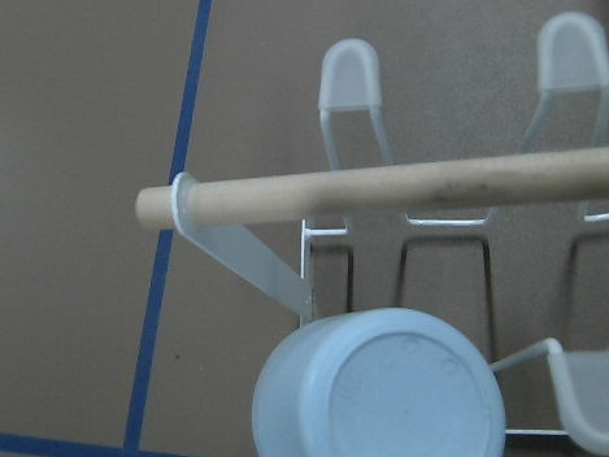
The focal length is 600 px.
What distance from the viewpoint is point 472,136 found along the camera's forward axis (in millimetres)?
345

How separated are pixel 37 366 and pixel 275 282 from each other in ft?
0.64

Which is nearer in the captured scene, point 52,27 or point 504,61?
point 504,61

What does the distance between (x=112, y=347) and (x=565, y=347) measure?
25.1cm

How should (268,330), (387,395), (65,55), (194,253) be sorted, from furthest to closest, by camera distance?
(65,55)
(194,253)
(268,330)
(387,395)

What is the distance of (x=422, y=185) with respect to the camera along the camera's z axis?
6.31 inches

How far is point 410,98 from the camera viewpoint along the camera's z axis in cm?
36.2

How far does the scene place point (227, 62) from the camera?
1.329 feet

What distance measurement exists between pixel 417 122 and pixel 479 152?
41 millimetres

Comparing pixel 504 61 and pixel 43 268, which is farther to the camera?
pixel 43 268

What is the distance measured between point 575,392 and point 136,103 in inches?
13.64

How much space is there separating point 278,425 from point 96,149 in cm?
28.9

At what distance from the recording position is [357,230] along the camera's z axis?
13.41 inches

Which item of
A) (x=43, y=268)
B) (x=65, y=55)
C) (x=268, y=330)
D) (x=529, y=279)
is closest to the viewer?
(x=529, y=279)

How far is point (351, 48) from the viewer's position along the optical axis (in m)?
0.20

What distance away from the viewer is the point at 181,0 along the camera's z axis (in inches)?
17.03

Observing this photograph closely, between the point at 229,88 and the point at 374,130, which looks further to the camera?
the point at 229,88

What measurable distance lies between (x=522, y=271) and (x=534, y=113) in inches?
3.65

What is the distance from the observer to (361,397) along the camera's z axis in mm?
162

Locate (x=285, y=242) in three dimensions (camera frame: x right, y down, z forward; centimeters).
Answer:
(-1.1, 0.8, 35.2)

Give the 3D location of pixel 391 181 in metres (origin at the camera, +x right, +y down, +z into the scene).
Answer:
(0.023, -0.013, 0.163)

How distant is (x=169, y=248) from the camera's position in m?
0.37

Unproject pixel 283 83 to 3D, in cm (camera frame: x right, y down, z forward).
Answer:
(-1.4, -9.5, 38.9)
